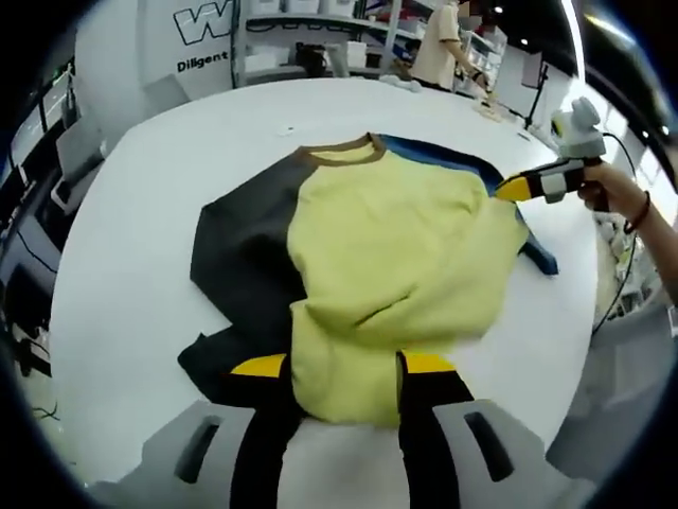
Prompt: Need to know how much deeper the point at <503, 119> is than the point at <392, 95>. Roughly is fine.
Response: 41 centimetres

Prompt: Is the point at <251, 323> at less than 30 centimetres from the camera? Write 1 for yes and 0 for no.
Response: 1

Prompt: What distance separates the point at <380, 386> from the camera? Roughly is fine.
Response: 13 centimetres

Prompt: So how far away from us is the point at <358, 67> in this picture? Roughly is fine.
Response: 172 centimetres

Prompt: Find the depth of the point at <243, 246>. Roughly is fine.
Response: 17 centimetres

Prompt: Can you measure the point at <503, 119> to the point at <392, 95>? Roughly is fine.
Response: 109 centimetres

